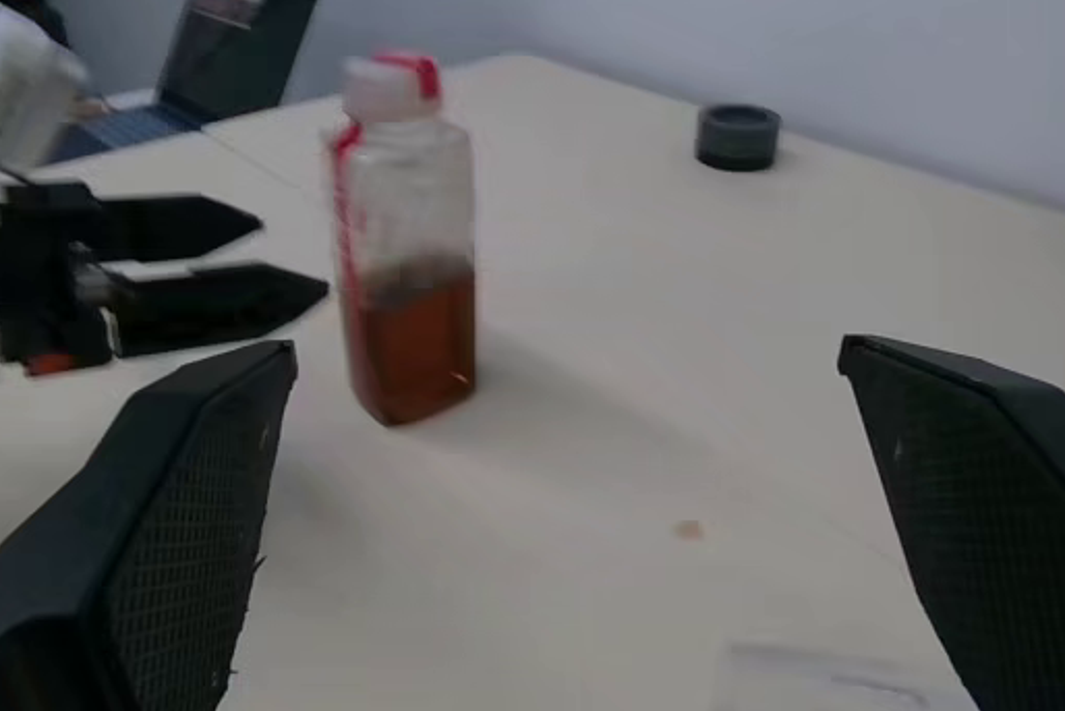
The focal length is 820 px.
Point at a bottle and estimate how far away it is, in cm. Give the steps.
Pixel: (400, 162)
Endpoints: (339, 244), (473, 231)
Span in the image = √((473 - 339)² + (244 - 231)²) = 135 px
True span ≈ 5.8 cm
Depth = focal length × true span / span in the image = 820 × 5.8 / 135 = 35.2 cm
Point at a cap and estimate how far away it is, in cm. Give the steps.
Pixel: (396, 86)
Endpoints: (345, 91), (440, 82)
Span in the image = √((440 - 345)² + (91 - 82)²) = 95 px
True span ≈ 3.7 cm
Depth = focal length × true span / span in the image = 820 × 3.7 / 95 = 31.9 cm
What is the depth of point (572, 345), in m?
0.42
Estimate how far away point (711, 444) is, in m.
0.36
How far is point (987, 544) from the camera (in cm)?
7.4
